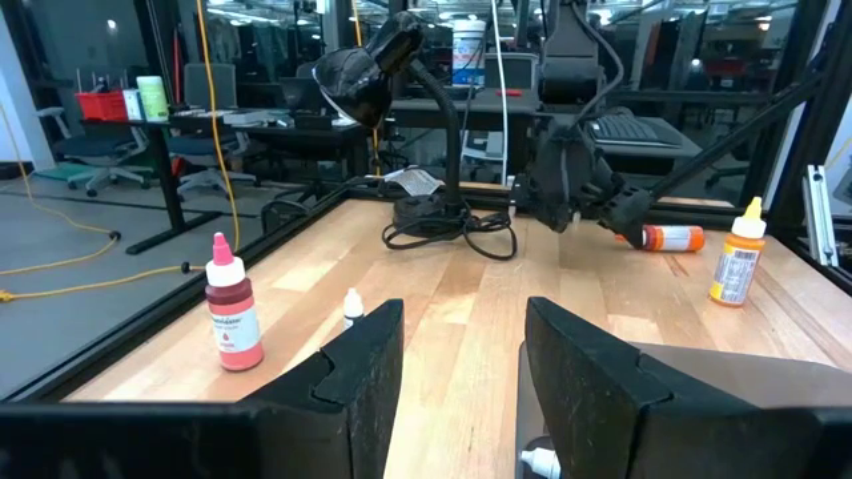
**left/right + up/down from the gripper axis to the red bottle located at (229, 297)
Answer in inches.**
left 6.7 inches and down 3.9 inches

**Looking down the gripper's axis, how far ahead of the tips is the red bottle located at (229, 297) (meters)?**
0.208 meters

